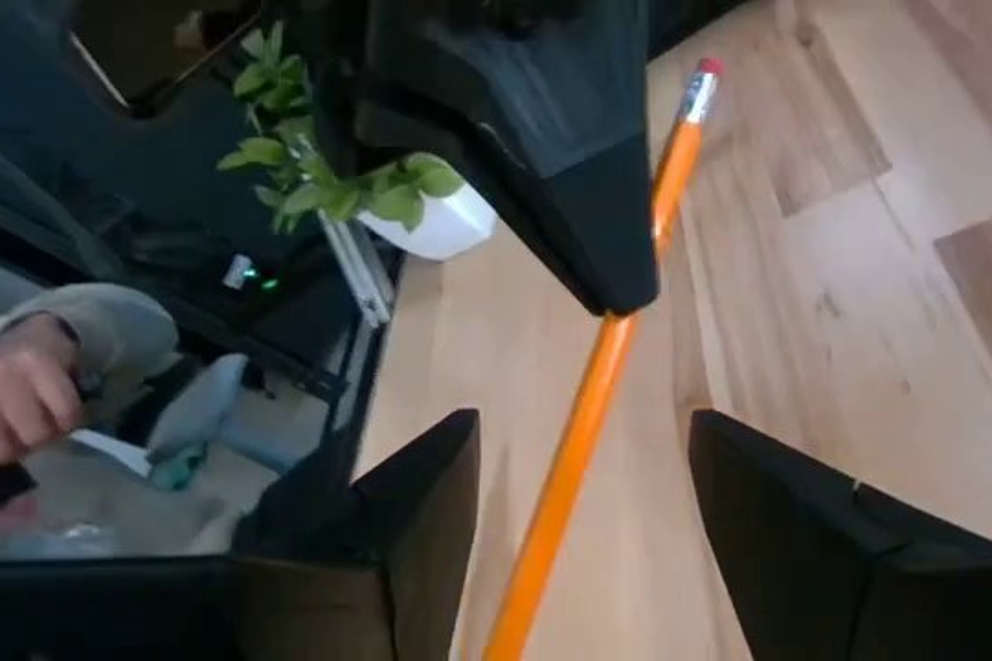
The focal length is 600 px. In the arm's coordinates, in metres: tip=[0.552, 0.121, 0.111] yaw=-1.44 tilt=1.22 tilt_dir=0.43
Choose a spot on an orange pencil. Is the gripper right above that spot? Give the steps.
Orange pencil: at (691, 120)
Where the gripper would land: (811, 602)
Offset right in the image ≈ 0.038 m, after correcting for the viewing angle (in raw pixels, the point is left of the landing spot)
Offset up in the image ≈ 0.043 m
Image right, in the arm's axes = (cos(yaw), sin(yaw)) = (cos(-1.44), sin(-1.44)) = (0.130, -0.991)
Image up, in the arm's axes = (-sin(yaw), cos(yaw)) = (0.991, 0.130)
Move = offset right · image right + offset up · image up = 0.038 · (0.130, -0.991) + 0.043 · (0.991, 0.130) = (0.048, -0.032) m
Target = tip + move = (0.552, 0.121) + (0.048, -0.032) = (0.600, 0.089) m
Length of the move = √(0.048² + (-0.032)²) = 0.058 m
Lined up (within 0.02 m)? 0.058 ≥ 0.02, so no
